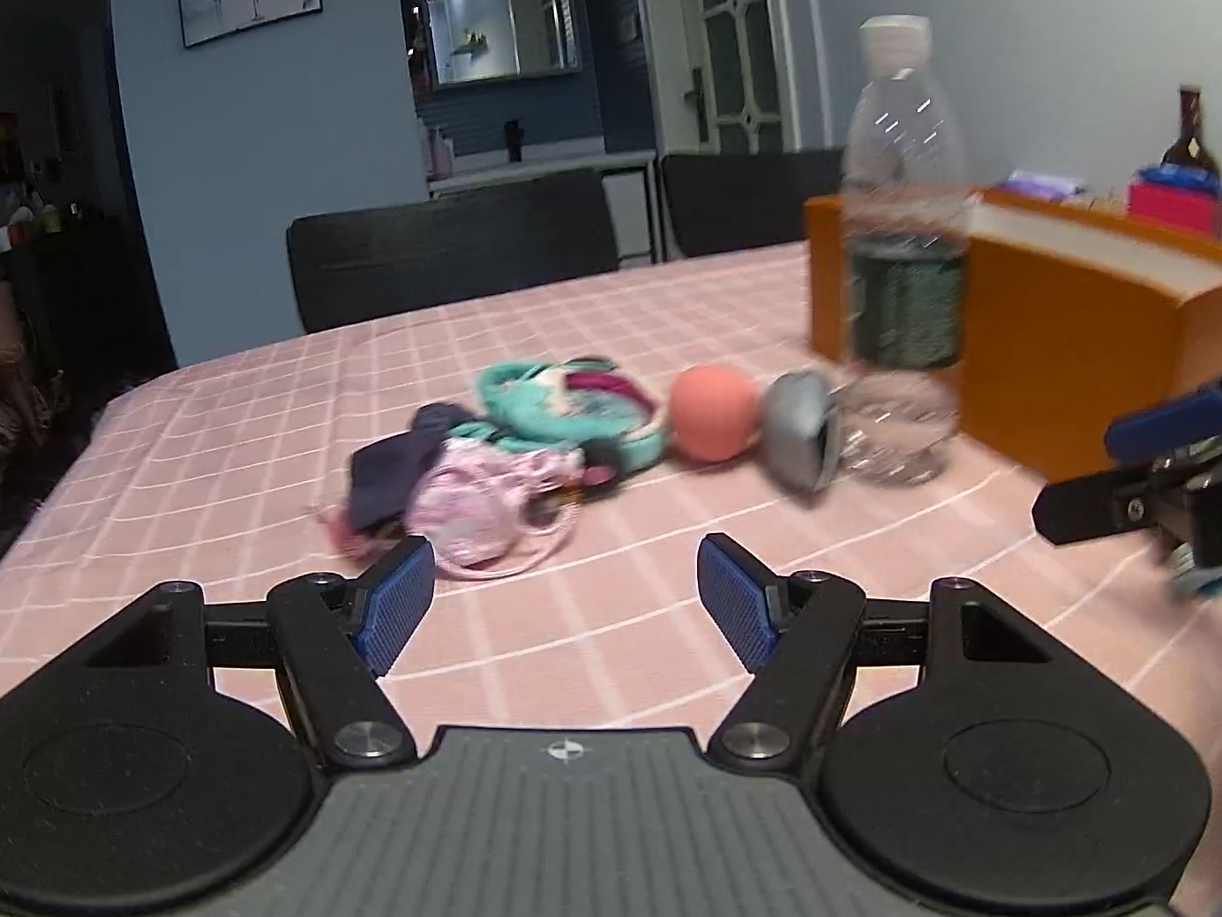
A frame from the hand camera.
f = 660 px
[request] Give me the range from the camera to the pink ball. (Unit: centimeters) A rough figure will do. Answer in JSON.
[reply] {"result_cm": 32}
[request] Set the gripper width for the pink ball: how wide is it? (Unit: centimeters) A rough figure will do. Answer in JSON.
[reply] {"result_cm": 5}
[request] For this image, determine the depth of the dark green label. (Unit: centimeters) A rough figure will do. Answer in JSON.
[reply] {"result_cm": 26}
